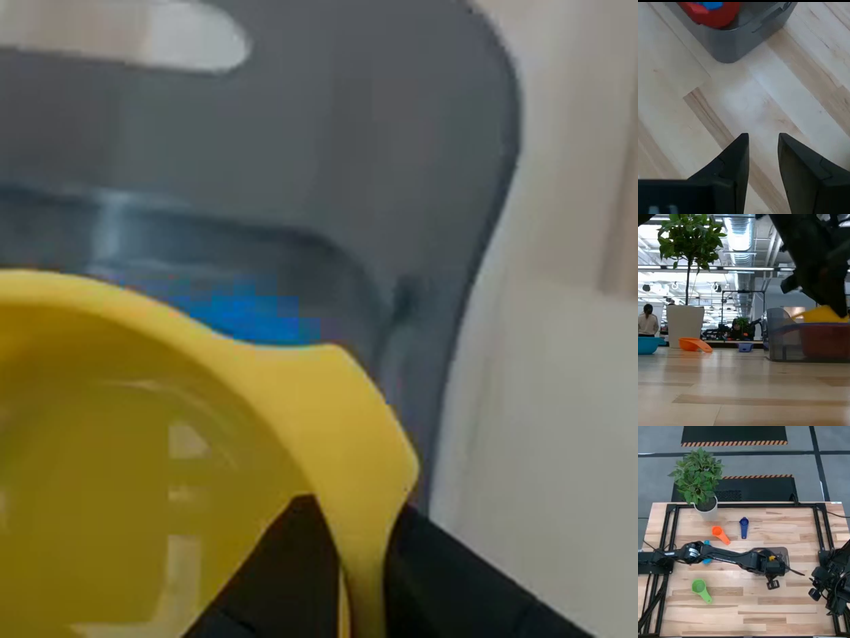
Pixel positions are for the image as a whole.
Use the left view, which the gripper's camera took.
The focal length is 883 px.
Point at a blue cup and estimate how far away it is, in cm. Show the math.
Position in the image: (254, 316)
Edges: (168, 296), (318, 330)
Size in the image = √((318 - 168)² + (330 - 296)²) = 154 px
Actual size ≈ 3.3 cm
Depth = focal length · actual size / size in the image = 883 · 3.3 / 154 = 18.9 cm
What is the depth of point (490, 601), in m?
0.075
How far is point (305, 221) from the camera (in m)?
0.191
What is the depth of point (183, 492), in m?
0.125
